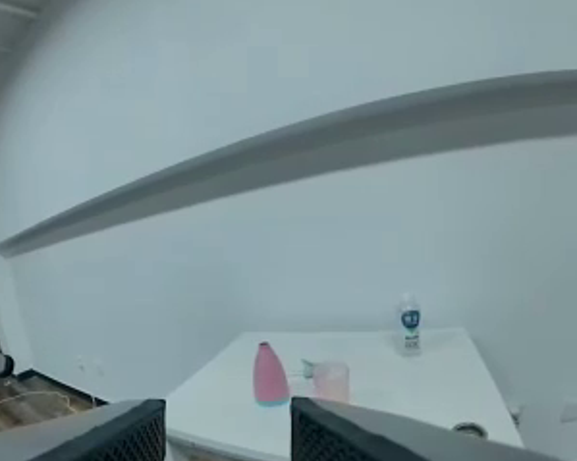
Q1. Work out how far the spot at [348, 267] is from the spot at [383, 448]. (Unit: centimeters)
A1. 100.8 cm

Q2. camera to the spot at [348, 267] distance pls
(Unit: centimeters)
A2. 105.7 cm

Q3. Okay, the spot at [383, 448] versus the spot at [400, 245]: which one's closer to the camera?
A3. the spot at [383, 448]

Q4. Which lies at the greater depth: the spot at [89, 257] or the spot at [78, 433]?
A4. the spot at [89, 257]

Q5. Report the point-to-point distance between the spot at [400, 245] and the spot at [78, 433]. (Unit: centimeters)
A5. 103.2 cm

